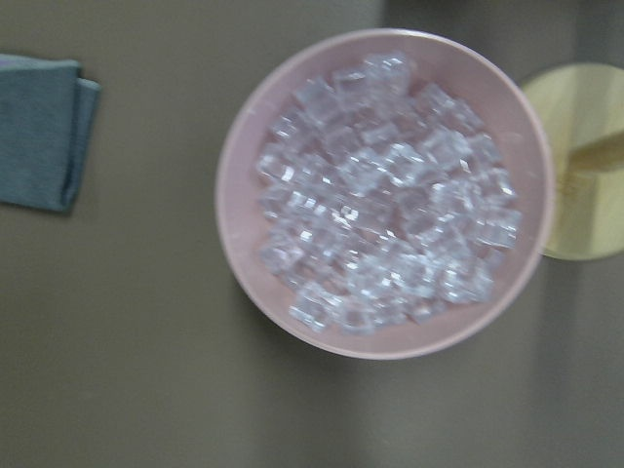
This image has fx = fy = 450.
Q: closer one? pixel [199, 102] / pixel [501, 121]
Format: JSON
A: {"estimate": "pixel [501, 121]"}
Q: Can you tell how far pixel [10, 244] is from the camera? In cm, please. Format: JSON
A: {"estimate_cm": 39.8}
Q: Who's farther from the camera here, pixel [371, 253] or pixel [145, 145]? Format: JSON
A: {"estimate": "pixel [145, 145]"}
Q: Quick sanity check: pixel [455, 436] more than 30 cm out from the camera? Format: JSON
A: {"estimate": true}
Q: the camera and pixel [527, 19] less than 50 cm apart? Format: JSON
A: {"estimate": true}
